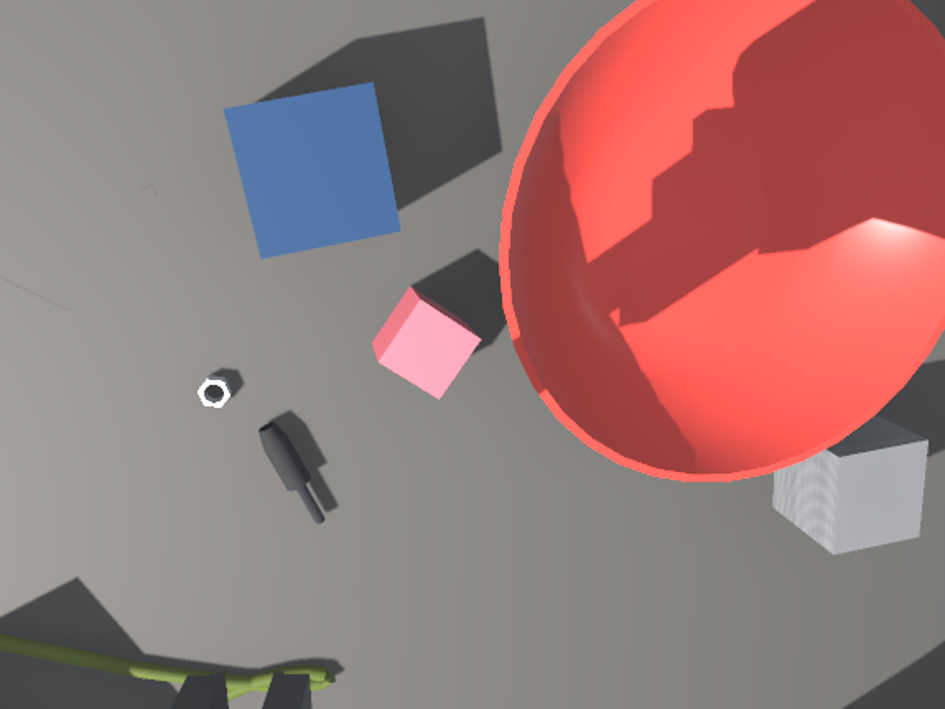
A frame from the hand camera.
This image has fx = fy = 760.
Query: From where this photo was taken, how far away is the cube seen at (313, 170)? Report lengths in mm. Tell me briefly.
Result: Somewhere near 211 mm.
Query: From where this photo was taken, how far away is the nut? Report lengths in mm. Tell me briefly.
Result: Somewhere near 266 mm.
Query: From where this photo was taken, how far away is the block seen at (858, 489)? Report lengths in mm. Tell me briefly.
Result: Somewhere near 278 mm.
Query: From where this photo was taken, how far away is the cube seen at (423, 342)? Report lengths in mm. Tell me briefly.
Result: Somewhere near 249 mm.
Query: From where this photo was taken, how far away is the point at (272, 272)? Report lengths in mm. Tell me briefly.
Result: Somewhere near 258 mm.
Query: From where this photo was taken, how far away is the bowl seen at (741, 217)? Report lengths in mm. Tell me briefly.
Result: Somewhere near 276 mm.
